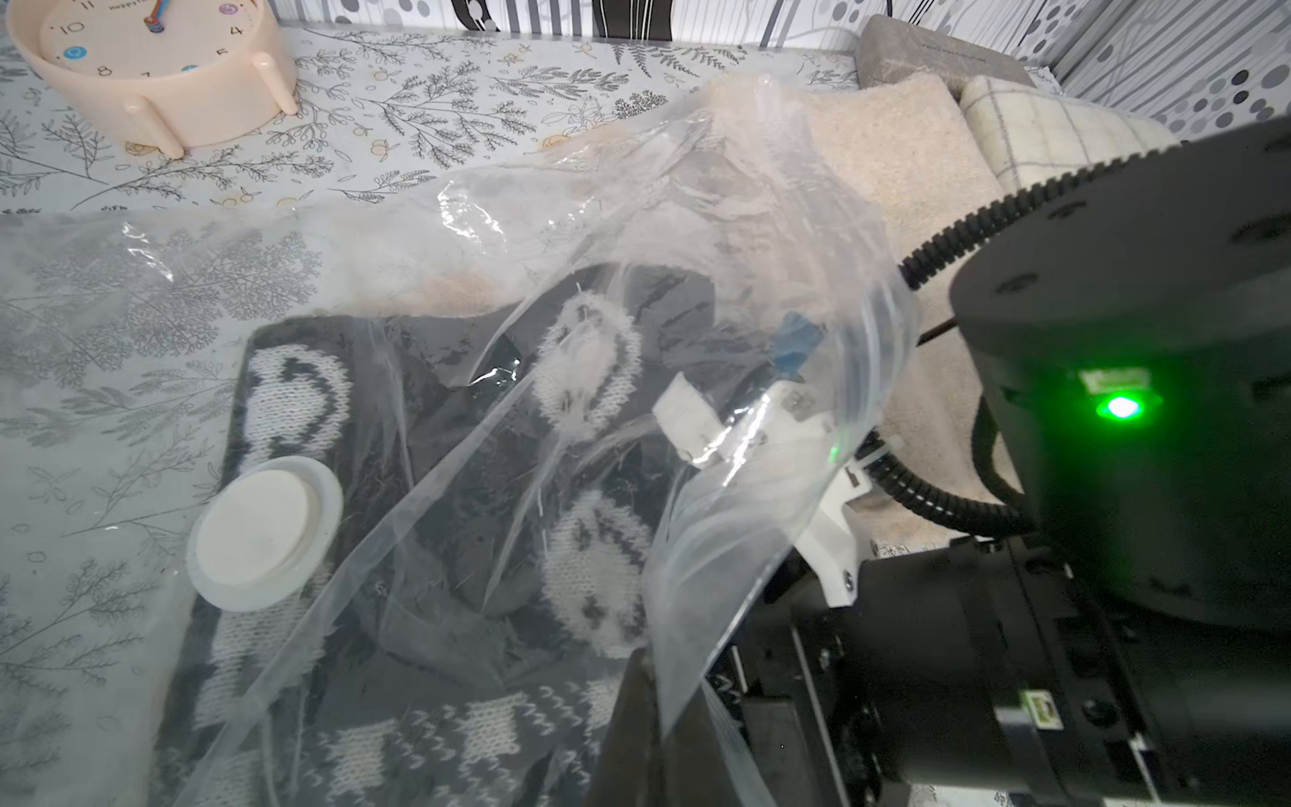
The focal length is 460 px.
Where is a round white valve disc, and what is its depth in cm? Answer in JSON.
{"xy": [261, 531], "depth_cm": 18.7}
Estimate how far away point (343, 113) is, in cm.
31.0
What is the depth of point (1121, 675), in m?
0.094
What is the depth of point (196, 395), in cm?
22.8
